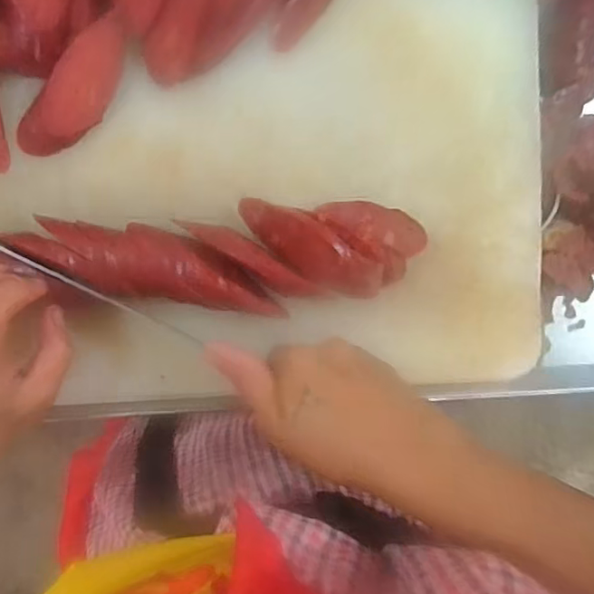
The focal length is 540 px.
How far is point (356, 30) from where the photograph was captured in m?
0.345

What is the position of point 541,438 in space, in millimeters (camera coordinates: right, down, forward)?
(551, 329, 1396)

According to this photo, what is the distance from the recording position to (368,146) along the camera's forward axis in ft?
1.175

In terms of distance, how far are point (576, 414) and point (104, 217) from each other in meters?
1.360

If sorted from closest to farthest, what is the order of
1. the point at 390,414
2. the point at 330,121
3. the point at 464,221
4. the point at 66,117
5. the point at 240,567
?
the point at 240,567, the point at 390,414, the point at 66,117, the point at 330,121, the point at 464,221

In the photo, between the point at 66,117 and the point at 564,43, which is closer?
the point at 66,117

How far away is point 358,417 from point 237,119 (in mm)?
191

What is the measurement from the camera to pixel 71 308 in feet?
0.999

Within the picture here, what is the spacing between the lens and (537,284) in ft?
1.311

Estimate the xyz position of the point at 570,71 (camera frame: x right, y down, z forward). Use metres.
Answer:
(0.173, -0.148, 0.390)

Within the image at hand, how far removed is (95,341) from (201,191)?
0.380 ft

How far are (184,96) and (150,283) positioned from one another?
122 millimetres

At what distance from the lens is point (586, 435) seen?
4.676 feet

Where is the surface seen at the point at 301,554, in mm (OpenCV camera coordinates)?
(0, 118, 255)

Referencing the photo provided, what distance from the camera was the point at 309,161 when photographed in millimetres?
346

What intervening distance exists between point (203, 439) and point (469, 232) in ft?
0.801

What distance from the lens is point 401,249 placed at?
352 mm

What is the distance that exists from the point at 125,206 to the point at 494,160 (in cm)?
24.4

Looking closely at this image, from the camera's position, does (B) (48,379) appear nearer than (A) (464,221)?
Yes

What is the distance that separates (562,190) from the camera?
0.403 meters

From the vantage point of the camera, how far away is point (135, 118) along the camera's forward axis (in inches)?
12.91

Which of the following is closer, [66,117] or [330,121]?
[66,117]

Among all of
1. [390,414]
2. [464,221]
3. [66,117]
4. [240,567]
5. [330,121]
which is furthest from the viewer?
[464,221]
